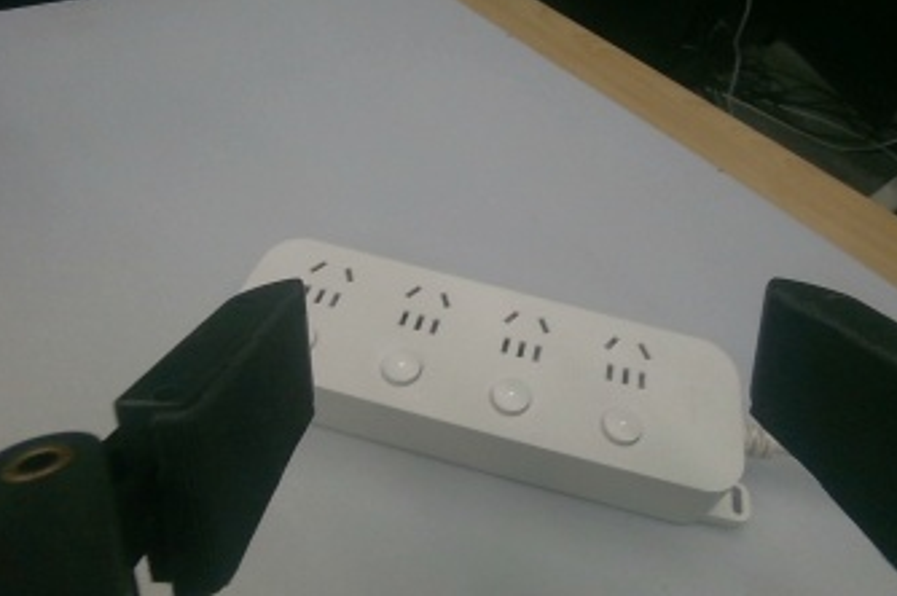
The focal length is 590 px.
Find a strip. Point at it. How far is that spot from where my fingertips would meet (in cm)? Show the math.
Where the fingertips would meet: pixel (512, 307), depth ≈ 11.2 cm
Strip: pixel (503, 377), depth ≈ 22.2 cm
Ahead = object depth - fingertip depth = 22.2 - 11.2 = 11.0 cm
Right of the fingertips ≈ 0.5 cm
Down from the fingertips ≈ 3.3 cm
Distance = √(ahead² + right² + down²) = √(11.0² + 0.5² + 3.3²) = 11.5 cm
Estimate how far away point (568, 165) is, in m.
0.365
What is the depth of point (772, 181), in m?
0.407
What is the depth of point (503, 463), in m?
0.220
